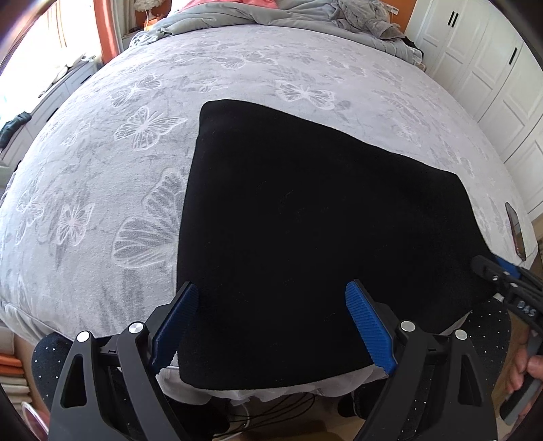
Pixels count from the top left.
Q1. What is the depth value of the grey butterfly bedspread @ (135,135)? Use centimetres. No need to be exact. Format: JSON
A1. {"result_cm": 23}

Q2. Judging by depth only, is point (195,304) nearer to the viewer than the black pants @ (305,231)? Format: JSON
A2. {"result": true}

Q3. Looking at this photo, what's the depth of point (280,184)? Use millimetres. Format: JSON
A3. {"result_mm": 151}

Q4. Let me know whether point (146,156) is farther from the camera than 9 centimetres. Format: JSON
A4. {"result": true}

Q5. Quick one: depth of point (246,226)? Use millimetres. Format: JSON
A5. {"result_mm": 139}

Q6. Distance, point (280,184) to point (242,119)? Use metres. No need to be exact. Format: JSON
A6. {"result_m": 0.07}

